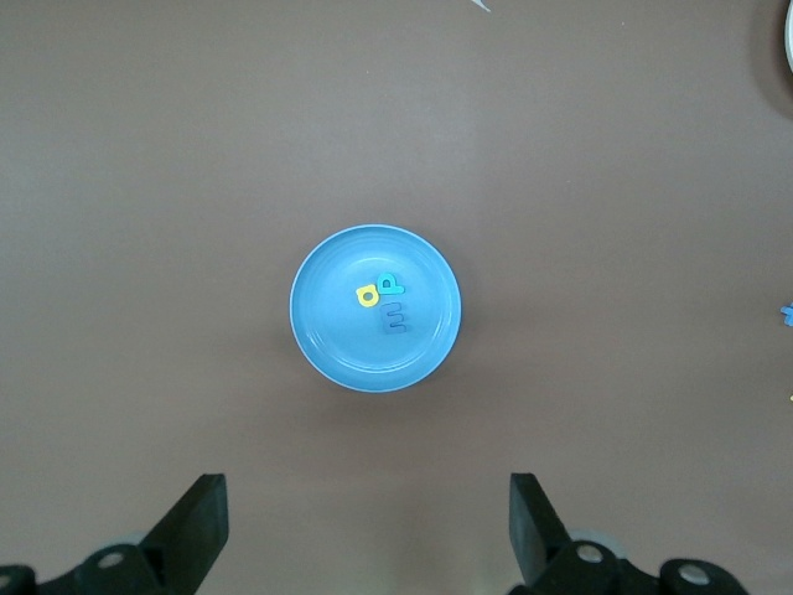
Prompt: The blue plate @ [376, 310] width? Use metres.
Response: Approx. 0.195 m

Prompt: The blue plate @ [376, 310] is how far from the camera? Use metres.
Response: Approx. 0.570 m

